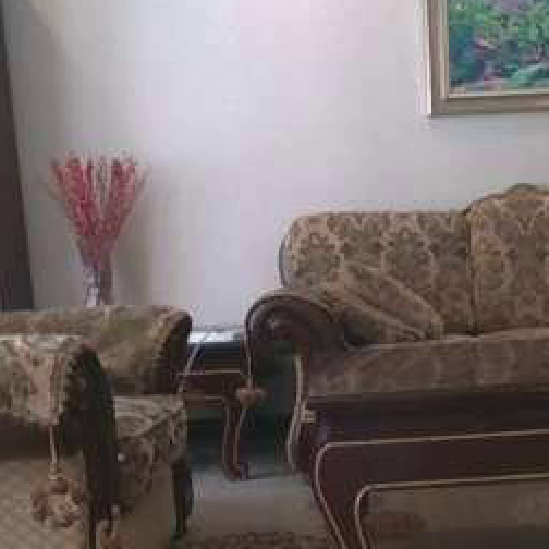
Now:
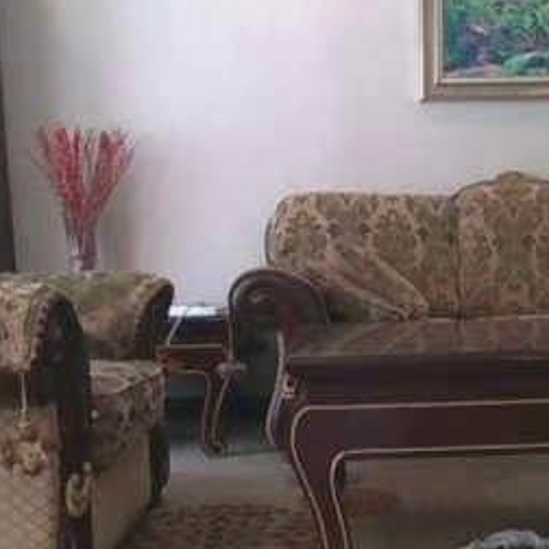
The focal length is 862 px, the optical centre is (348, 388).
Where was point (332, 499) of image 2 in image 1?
[356, 530]
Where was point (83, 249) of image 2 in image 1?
[100, 277]
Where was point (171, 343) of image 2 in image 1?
[189, 370]
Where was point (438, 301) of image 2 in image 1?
[454, 318]
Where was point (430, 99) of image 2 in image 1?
[438, 114]
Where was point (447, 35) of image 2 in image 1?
[453, 51]
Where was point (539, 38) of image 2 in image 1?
[545, 49]
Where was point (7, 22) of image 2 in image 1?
[17, 55]
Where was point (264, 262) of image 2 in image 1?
[279, 284]
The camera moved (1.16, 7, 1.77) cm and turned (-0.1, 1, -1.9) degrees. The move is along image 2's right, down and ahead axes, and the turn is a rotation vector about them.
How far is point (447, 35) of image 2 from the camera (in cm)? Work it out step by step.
Match in image 1: (453, 51)
Lens distortion: small
With the camera's turn undone = (453, 51) rotated by (0.1, -1, 1.9) degrees = (449, 53)
Parallax in y = 53 − 35 = 18 px
Pixels from centre = 53 − 388 = -335 px
Depth = (focal length × move down − pixels from centre × move ahead) / parallax = (862 × 7 − (-335) × 1.77) / 18 = (6034 − (-592.95)) / 18 = 6626.95 / 18 = 368.2 cm
